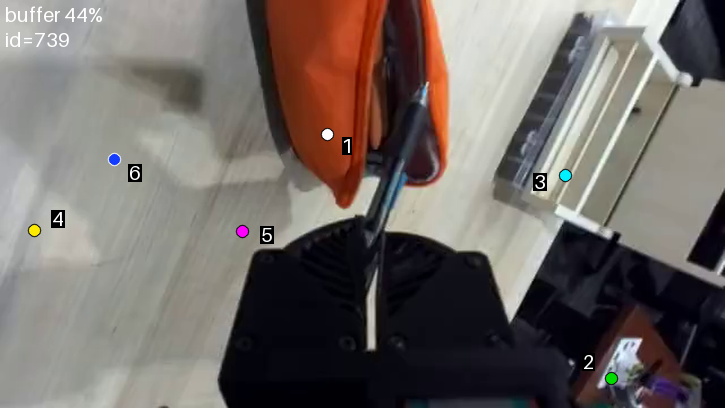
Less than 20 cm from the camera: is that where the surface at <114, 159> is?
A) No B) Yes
A

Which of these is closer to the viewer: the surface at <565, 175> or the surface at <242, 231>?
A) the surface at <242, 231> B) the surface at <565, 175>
A

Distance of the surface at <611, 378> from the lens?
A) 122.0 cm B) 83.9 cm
A

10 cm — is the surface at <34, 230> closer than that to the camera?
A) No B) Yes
A

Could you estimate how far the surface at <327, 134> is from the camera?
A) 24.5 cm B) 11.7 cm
A

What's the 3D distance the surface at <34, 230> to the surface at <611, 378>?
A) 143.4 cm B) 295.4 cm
A

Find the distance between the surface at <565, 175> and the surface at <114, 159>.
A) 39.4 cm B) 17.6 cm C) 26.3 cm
A

